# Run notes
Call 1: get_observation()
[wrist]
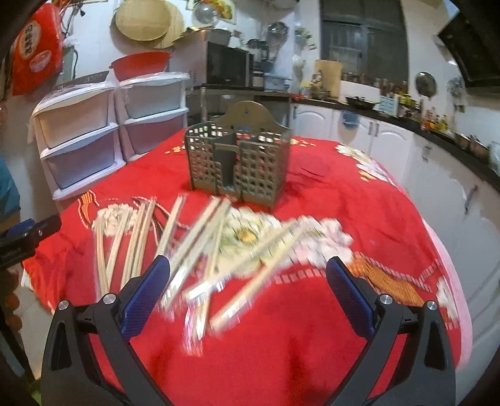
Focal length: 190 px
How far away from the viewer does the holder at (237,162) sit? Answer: About 31.3 cm.
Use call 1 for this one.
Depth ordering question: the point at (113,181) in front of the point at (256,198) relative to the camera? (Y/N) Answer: N.
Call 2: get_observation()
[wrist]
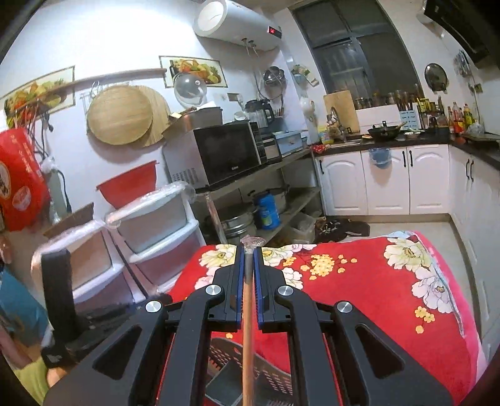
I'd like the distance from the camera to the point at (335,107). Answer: About 169.0 cm.
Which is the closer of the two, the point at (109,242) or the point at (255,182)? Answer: The point at (109,242).
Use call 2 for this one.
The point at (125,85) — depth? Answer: About 75.8 cm.
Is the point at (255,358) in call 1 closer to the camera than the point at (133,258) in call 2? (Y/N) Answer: Y.
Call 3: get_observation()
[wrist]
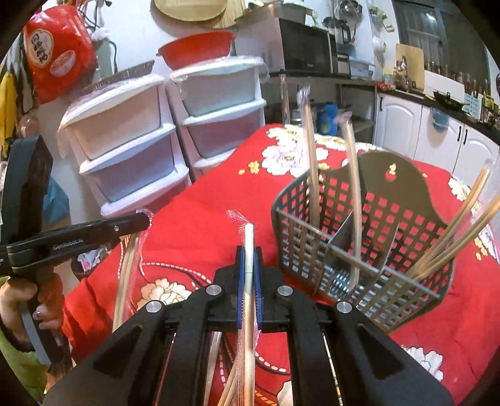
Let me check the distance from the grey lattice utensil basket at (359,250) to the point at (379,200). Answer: About 5.4 cm.
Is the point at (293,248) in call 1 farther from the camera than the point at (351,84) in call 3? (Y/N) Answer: N.
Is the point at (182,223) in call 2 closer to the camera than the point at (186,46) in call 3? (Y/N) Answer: N.
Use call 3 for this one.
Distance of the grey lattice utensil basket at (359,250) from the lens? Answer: About 16.8 cm.
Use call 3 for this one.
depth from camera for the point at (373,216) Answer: About 17.1 cm.
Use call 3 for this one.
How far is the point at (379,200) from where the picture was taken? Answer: About 15.9 cm.
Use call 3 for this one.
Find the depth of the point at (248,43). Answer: About 65.8 cm.
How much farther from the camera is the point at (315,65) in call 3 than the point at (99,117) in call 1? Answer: 19.2 cm.
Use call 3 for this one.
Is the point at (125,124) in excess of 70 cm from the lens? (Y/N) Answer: N.
